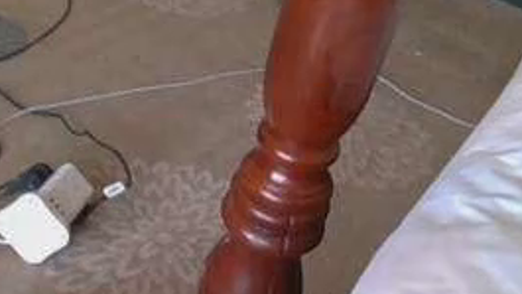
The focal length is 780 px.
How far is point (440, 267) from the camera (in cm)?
47.9
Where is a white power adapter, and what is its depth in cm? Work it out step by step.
Location: (46, 216)
Opposite edges: (32, 192), (68, 242)
Size in pixels = √((68 − 32)² + (242 − 192)²) = 62 px
Real size ≈ 9.6 cm
Distance = focal length × real size ÷ size in pixels = 780 × 9.6 ÷ 62 = 120.8 cm
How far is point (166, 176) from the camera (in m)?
1.514
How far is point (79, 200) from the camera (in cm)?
130.9
